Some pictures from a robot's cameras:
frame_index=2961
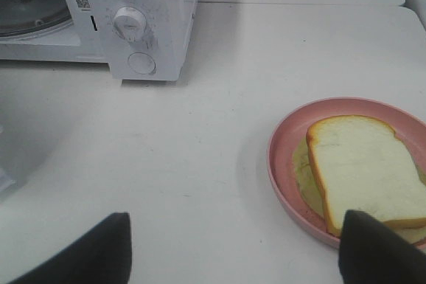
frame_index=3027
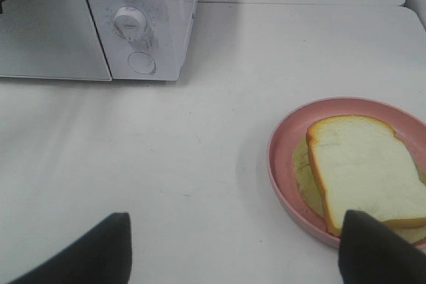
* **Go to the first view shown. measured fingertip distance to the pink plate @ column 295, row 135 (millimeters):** 348
